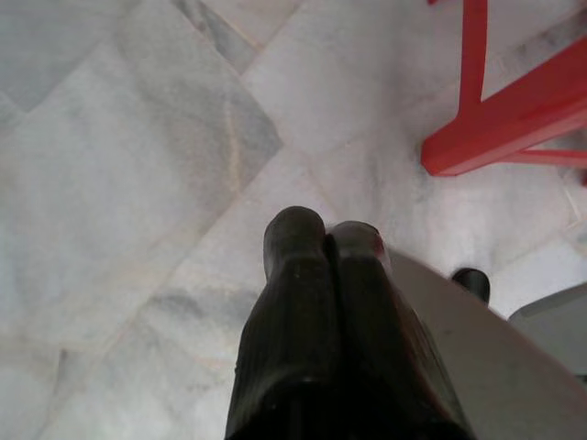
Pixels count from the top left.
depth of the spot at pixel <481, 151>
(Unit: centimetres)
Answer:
Roughly 48.0 centimetres.
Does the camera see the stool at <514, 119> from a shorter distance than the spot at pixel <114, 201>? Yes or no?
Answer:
Yes.
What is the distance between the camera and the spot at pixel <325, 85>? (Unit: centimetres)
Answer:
It's 60.4 centimetres away.
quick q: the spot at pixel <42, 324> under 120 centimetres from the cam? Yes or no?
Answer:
Yes.
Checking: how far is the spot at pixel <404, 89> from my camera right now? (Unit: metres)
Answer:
Depth: 0.609 metres.
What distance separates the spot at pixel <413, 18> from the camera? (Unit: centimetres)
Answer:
Maybe 61.3 centimetres.
